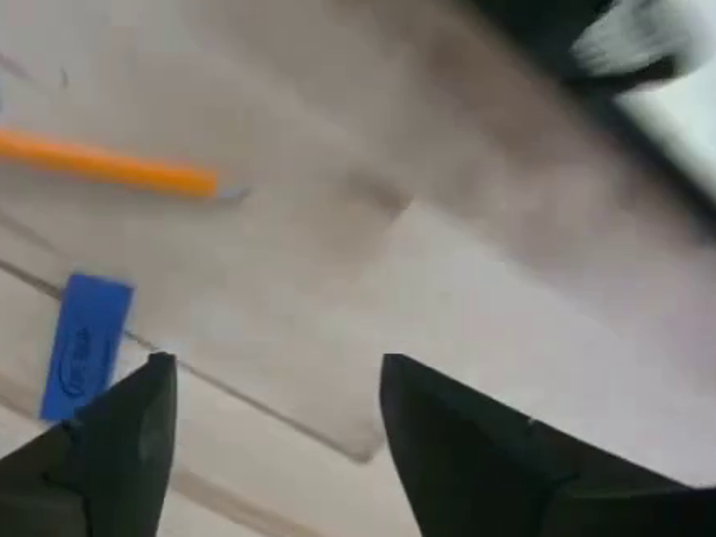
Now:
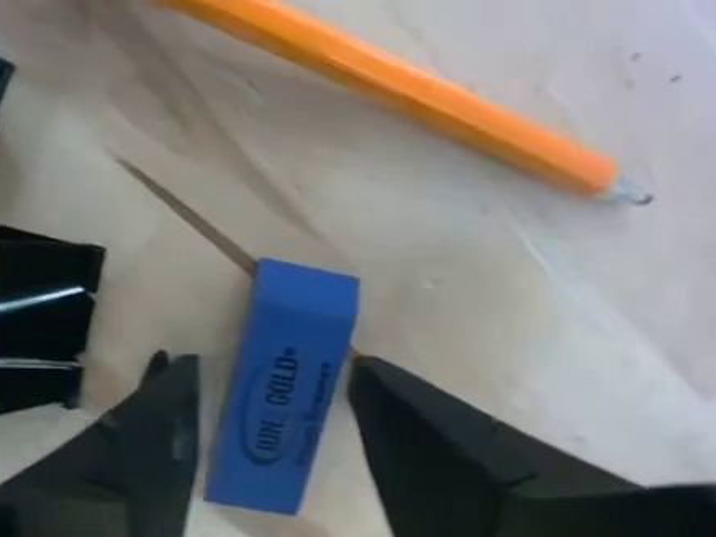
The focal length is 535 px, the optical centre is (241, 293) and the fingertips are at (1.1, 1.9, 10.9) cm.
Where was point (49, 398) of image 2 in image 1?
out of view
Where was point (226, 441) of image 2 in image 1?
[52, 387]
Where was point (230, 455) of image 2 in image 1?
[55, 394]
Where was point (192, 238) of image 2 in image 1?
out of view
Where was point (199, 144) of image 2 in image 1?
out of view
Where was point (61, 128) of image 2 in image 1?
out of view
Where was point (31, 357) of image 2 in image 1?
out of view
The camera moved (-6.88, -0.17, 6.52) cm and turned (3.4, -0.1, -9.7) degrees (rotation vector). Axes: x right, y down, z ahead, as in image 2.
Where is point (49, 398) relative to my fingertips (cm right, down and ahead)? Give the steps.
Same point in image 1: out of view, so can't triangulate
Depth: about 10.3 cm
Right of the camera = (x - centre x) * depth / focal length = (49 - 241) * 10.3 / 535 = -3.7 cm
Down from the camera = (y - centre y) * depth / focal length = (398 - 293) * 10.3 / 535 = 2.0 cm
From the fingertips = (right, down, depth) - fingertips = (-3.7, 2.0, 10.3) - (1.1, 1.9, 10.9) = (-4.8, 0.1, -0.6) cm
Between the fingers? maybe
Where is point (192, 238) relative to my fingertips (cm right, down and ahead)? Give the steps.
Same point in image 1: out of view, so can't triangulate
Depth: about 10.0 cm
Right of the camera = (x - centre x) * depth / focal length = (192 - 241) * 10.0 / 535 = -0.9 cm
Down from the camera = (y - centre y) * depth / focal length = (238 - 293) * 10.0 / 535 = -1.0 cm
From the fingertips = (right, down, depth) - fingertips = (-0.9, -1.0, 10.0) - (1.1, 1.9, 10.9) = (-2.0, -2.9, -0.9) cm
Between the fingers? no
